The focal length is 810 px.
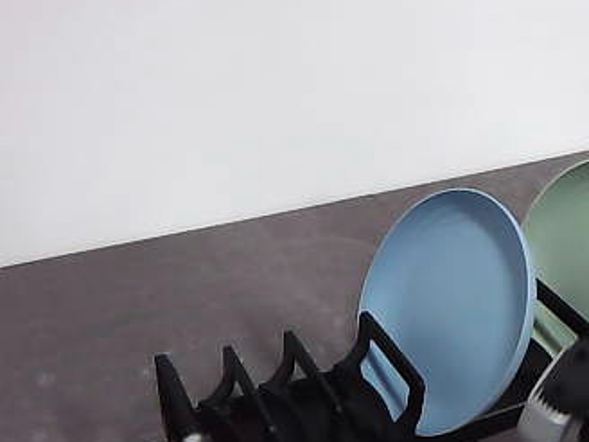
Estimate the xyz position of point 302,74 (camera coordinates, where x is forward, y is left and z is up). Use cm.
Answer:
(92.4, -1.0, 16.0)

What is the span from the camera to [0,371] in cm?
74.6

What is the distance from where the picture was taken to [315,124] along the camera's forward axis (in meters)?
0.96

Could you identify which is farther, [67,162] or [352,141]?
[352,141]

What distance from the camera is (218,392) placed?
65.2cm

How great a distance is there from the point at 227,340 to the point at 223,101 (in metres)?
0.27

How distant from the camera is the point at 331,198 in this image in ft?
3.33

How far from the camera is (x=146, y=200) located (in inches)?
36.53

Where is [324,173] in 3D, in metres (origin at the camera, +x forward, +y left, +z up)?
(0.996, -0.036, 0.057)

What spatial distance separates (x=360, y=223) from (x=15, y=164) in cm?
36.6

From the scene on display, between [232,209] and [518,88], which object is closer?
[232,209]

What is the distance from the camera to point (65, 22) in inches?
32.09

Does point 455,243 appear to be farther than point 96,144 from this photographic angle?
No

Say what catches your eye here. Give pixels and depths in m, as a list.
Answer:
- blue plate (448, 311): 0.653 m

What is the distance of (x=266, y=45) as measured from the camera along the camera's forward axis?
0.89 meters

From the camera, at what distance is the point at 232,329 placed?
78.9 cm

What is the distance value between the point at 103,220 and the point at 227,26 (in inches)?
9.62

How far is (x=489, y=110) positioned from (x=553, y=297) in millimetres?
397
